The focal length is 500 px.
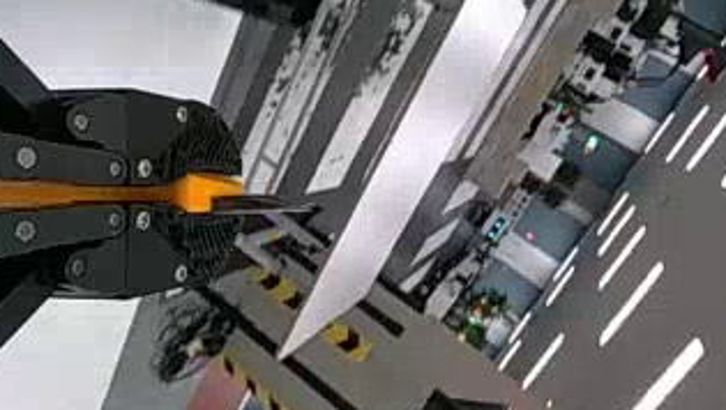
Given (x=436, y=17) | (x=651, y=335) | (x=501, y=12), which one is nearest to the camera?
(x=501, y=12)

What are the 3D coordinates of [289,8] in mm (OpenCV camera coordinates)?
(-55, -149, 378)

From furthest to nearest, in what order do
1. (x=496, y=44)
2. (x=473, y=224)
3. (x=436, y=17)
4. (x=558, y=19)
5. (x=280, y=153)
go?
1. (x=473, y=224)
2. (x=558, y=19)
3. (x=436, y=17)
4. (x=280, y=153)
5. (x=496, y=44)

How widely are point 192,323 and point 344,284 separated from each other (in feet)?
4.395

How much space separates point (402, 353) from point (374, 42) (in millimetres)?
1715

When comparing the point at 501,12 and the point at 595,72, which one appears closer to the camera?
the point at 501,12

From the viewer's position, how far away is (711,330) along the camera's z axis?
3696 mm

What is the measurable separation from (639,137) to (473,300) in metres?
6.090

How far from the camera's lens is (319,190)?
2988mm

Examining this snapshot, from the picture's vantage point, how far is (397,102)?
10.490 feet

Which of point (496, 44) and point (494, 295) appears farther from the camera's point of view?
point (494, 295)

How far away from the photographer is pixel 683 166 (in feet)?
26.466

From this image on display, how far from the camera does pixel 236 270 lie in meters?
2.816

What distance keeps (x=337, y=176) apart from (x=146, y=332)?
1346mm

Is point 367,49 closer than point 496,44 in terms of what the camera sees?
No

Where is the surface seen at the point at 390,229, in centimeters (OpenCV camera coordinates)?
(9.6, 8.0, 168.5)

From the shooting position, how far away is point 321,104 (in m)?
2.413

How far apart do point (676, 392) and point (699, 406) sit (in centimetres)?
40.9

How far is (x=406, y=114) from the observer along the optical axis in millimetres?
1174

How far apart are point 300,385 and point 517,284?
1175.0cm

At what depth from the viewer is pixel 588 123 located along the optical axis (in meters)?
12.800

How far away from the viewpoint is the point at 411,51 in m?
2.914

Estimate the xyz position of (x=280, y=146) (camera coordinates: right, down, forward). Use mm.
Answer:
(-362, -262, 2243)
